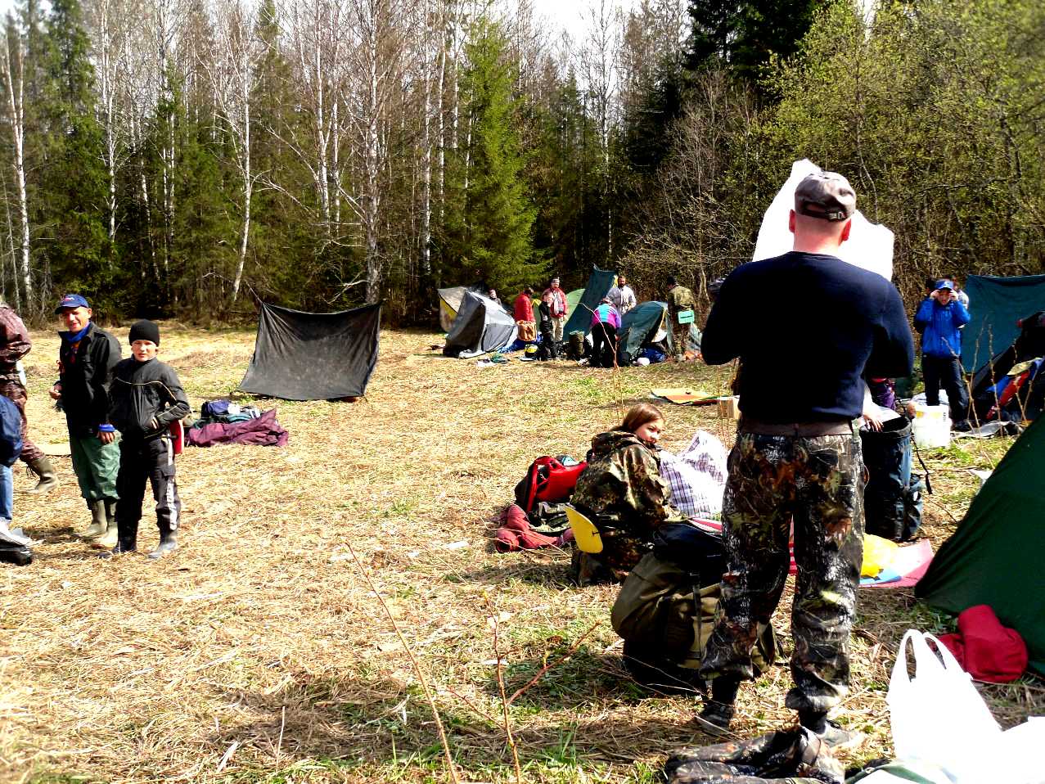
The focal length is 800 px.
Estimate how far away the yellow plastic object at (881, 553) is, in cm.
443.0
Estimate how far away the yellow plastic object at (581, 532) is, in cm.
425.4
